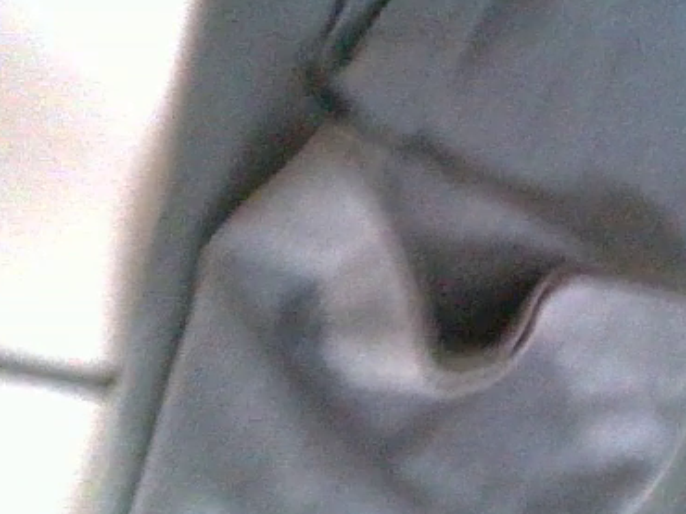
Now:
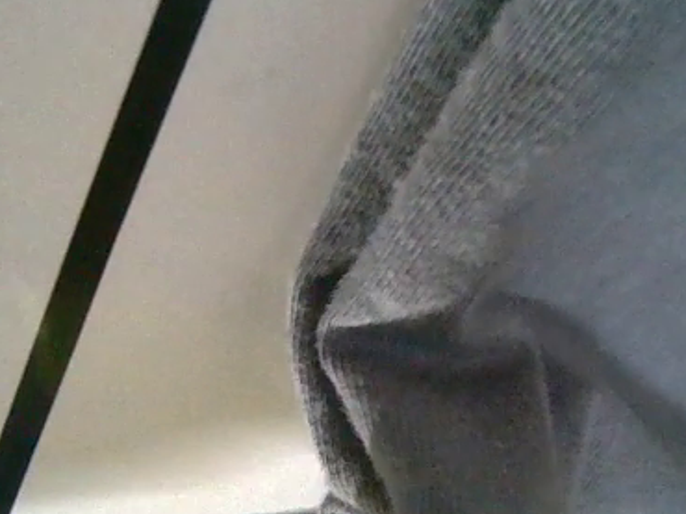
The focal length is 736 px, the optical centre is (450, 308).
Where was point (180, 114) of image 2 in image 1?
out of view
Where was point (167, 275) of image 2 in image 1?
out of view
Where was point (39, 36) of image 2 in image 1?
out of view
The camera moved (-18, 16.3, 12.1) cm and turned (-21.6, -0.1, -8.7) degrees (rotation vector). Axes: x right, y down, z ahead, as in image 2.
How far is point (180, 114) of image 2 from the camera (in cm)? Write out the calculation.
Same point in image 1: out of view, so can't triangulate
Estimated depth ≈ 6.6 cm
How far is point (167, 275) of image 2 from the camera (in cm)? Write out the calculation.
Same point in image 1: out of view, so can't triangulate
Estimated depth ≈ 7.5 cm
